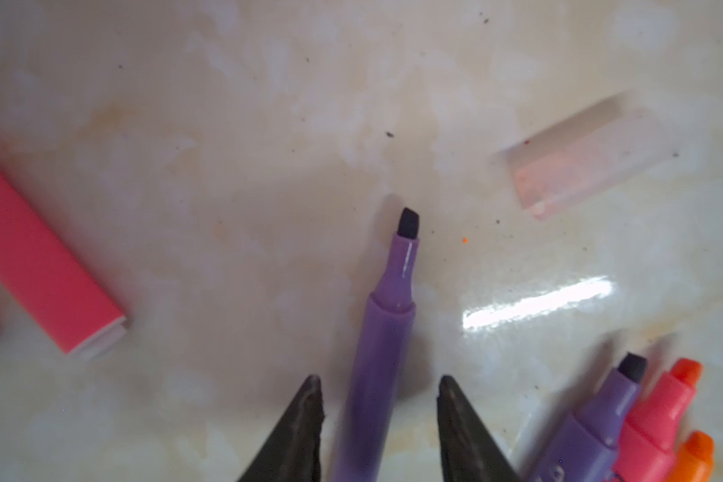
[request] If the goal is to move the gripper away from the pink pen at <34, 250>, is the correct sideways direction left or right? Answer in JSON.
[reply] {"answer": "right"}
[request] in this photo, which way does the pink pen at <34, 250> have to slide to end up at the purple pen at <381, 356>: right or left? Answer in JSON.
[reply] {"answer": "right"}
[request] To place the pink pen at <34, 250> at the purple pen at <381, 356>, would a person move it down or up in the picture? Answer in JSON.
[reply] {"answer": "down"}
